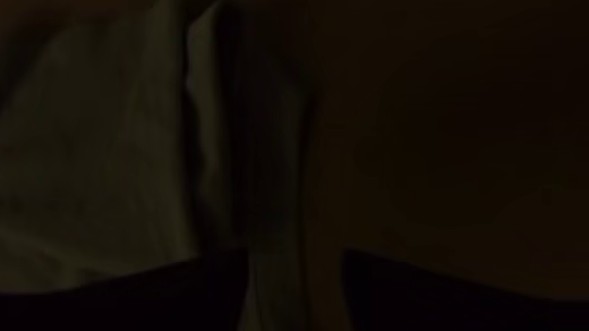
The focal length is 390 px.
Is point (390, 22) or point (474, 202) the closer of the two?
point (474, 202)

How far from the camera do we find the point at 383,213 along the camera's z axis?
170 mm

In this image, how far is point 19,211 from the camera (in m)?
0.162

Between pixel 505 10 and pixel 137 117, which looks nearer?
pixel 137 117

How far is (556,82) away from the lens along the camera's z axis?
18.6 cm

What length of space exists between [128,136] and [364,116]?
11.1 centimetres

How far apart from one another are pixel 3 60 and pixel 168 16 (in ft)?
0.384

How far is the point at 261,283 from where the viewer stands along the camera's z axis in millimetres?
161

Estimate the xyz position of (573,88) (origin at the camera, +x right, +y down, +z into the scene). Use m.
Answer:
(0.166, -0.045, 0.185)

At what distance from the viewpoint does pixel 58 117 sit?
0.587ft

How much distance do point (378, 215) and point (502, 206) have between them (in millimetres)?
64

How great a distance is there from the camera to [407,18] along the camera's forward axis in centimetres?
19.5

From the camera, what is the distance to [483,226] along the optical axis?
16.8 cm

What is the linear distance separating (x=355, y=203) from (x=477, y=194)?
6.1 centimetres

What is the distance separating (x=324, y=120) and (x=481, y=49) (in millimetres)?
100

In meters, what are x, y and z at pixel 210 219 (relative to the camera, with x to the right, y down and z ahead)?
(-0.035, 0.023, 0.159)

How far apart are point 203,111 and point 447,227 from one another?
0.122 metres

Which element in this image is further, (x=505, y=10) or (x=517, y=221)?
(x=505, y=10)

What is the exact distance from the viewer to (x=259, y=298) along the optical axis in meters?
0.158

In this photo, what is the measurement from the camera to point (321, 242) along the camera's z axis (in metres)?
0.168

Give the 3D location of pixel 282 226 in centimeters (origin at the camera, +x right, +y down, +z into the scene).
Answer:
(-0.5, 2.6, 16.8)
